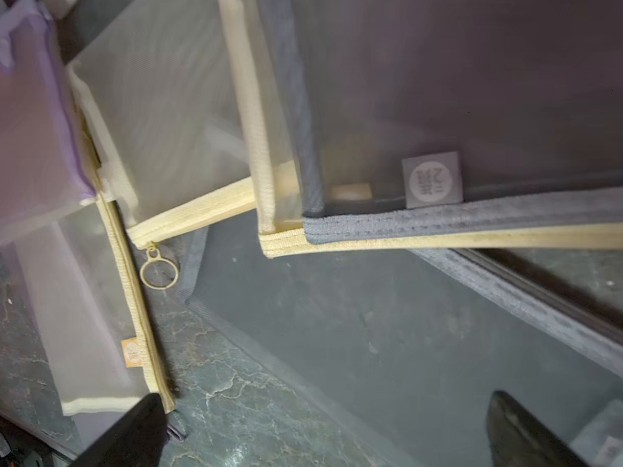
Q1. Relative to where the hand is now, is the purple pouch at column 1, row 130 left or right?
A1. Left.

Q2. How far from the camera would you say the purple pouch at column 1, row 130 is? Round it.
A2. Approx. 25 cm.

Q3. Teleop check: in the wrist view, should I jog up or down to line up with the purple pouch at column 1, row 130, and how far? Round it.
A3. Up: 3 cm.

